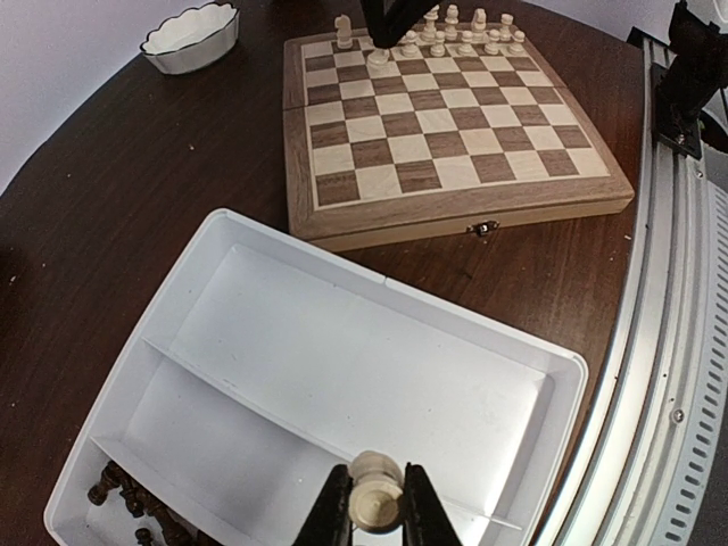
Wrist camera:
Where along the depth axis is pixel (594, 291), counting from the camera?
26.1 centimeters
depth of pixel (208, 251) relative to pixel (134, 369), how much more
3.9 centimeters
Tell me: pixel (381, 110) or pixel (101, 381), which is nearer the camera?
Pixel (101, 381)
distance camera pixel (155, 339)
23.2 centimeters
